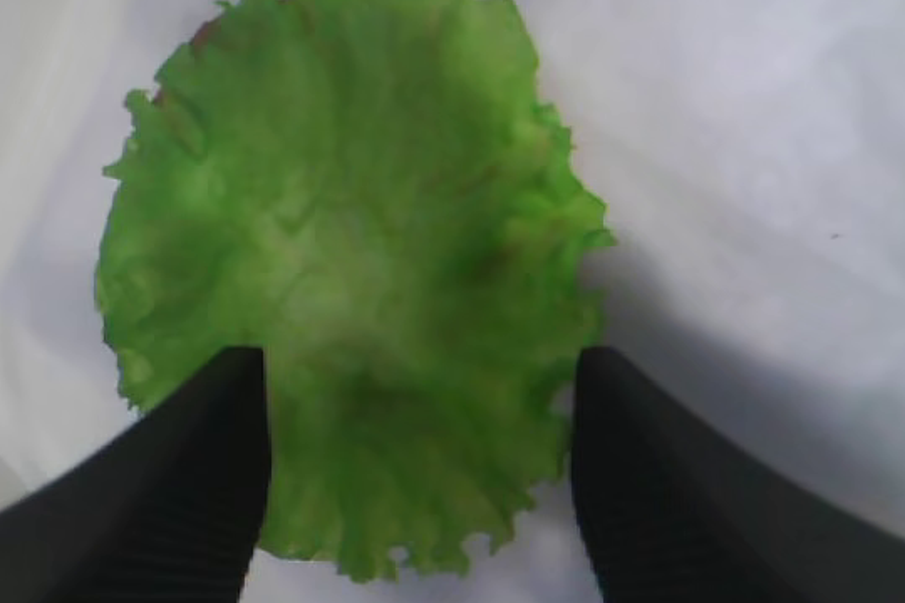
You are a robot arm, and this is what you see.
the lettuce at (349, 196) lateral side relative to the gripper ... Left
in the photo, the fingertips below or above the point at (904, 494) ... Above
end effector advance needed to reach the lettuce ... 1.7 inches
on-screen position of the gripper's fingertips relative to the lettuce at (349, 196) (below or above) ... Below
